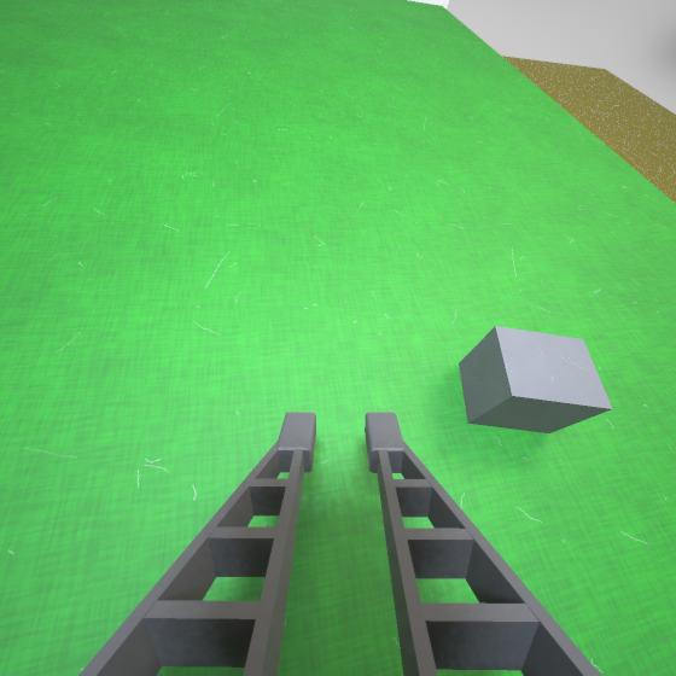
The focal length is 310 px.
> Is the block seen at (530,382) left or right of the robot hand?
Right
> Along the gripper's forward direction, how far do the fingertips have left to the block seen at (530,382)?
0.9 in
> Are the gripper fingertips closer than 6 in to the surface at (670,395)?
No
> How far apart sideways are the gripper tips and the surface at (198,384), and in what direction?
2.6 in left
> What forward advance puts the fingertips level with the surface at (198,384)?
1.5 in
